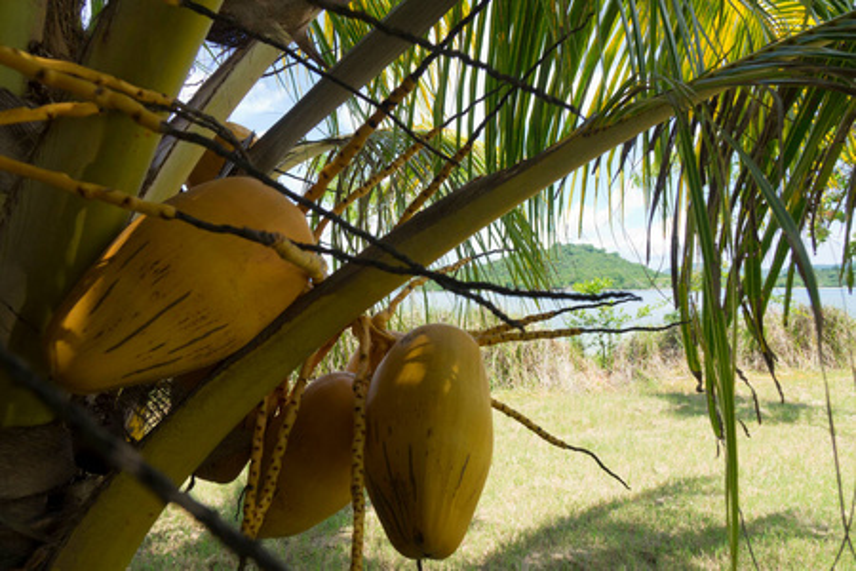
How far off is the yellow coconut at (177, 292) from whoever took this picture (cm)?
about 85.0 centimeters
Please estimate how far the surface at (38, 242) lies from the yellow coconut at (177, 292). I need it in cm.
about 11.8 centimeters
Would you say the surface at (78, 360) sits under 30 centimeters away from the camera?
no
